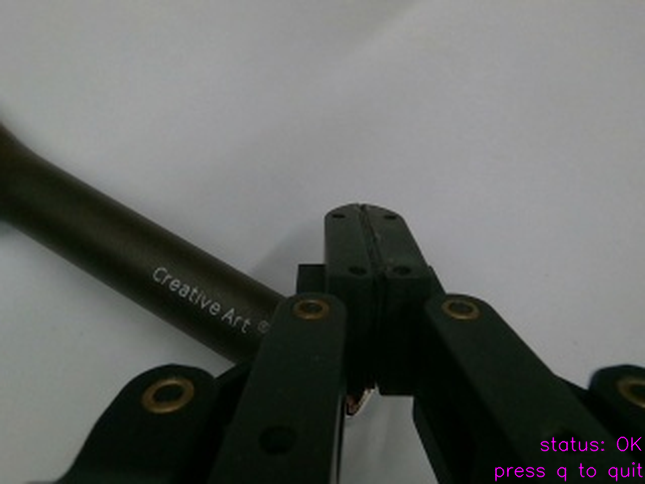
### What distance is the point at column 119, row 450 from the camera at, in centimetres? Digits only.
5.1

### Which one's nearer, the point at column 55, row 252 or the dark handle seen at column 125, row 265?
dark handle seen at column 125, row 265

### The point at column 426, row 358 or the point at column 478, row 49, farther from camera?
point at column 478, row 49

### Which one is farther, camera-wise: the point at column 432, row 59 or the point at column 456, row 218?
point at column 432, row 59

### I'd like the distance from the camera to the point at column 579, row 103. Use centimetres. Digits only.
14.7

